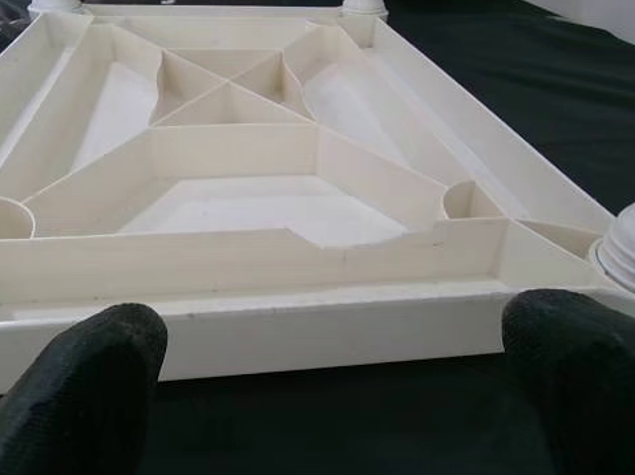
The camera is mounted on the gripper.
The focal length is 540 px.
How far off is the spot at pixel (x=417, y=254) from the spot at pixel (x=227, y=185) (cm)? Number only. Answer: 12.2
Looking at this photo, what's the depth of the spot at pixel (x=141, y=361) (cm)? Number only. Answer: 8.5
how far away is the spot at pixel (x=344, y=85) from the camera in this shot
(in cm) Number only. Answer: 46.9
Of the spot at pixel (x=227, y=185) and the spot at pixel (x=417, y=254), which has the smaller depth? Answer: spot at pixel (x=417, y=254)
